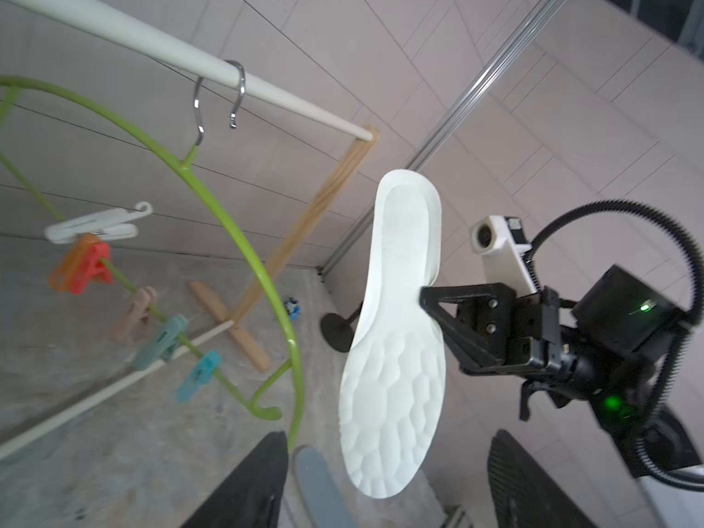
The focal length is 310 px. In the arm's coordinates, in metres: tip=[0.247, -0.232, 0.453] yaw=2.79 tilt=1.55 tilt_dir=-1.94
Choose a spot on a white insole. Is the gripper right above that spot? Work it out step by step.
White insole: at (393, 383)
Going straight down, the gripper lands: below the image
Gap right in the image ≈ 0.063 m
Gap up in the image ≈ 0.104 m
Image right, in the arm's axes = (cos(yaw), sin(yaw)) = (cos(2.79), sin(2.79)) = (-0.939, 0.344)
Image up, in the arm's axes = (-sin(yaw), cos(yaw)) = (-0.344, -0.939)
Move = gap right × image right + gap up × image up = 0.063 × (-0.939, 0.344) + 0.104 × (-0.344, -0.939) = (-0.095, -0.076) m
Target = tip + move = (0.247, -0.232) + (-0.095, -0.076) = (0.152, -0.308) m
Length of the move = √((-0.095)² + (-0.076)²) = 0.122 m
Lined up (within 0.02 m)? 0.122 ≥ 0.02, so no
